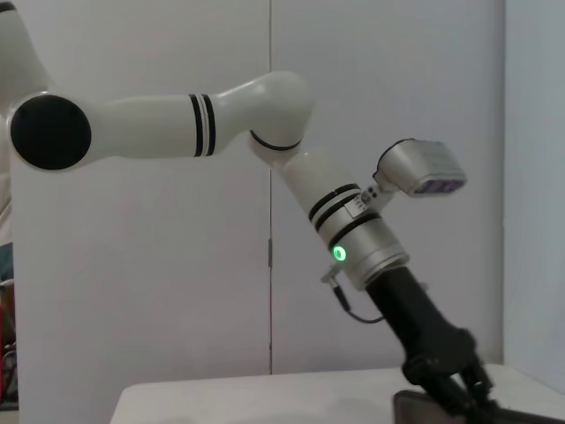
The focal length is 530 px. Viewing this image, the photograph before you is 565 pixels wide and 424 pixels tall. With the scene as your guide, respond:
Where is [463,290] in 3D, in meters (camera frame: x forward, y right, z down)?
(0.859, 0.279, 0.123)

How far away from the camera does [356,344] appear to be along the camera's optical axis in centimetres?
83.4

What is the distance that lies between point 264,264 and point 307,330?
12.3 centimetres

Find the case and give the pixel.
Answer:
(441, 408)

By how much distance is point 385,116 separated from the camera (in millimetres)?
819

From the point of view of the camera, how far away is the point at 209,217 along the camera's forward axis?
0.785 m

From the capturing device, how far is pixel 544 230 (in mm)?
783

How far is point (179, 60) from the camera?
0.761 m

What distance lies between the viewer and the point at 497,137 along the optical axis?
33.66 inches

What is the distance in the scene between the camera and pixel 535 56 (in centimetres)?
78.9

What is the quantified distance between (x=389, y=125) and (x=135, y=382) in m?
0.534

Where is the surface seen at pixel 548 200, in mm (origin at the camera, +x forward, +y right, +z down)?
(773, 373, -19)

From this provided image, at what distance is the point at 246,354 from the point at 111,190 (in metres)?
0.312

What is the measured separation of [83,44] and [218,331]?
1.467ft

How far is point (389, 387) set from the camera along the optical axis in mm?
765
